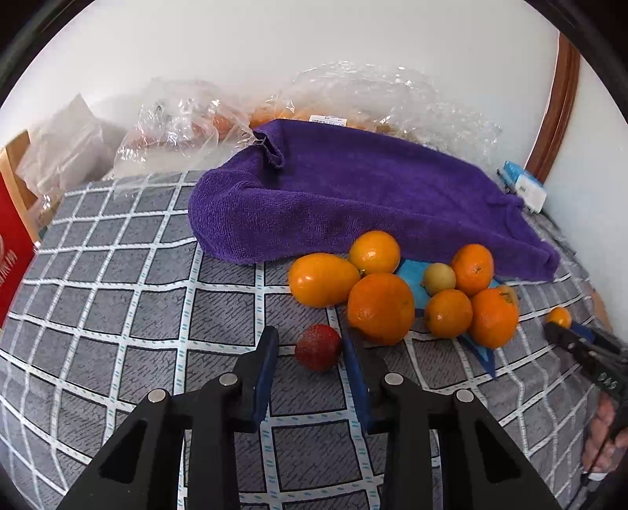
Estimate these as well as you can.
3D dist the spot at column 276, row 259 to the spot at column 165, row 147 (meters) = 0.210
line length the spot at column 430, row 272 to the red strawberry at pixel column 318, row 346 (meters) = 0.101
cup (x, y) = Cup not found.
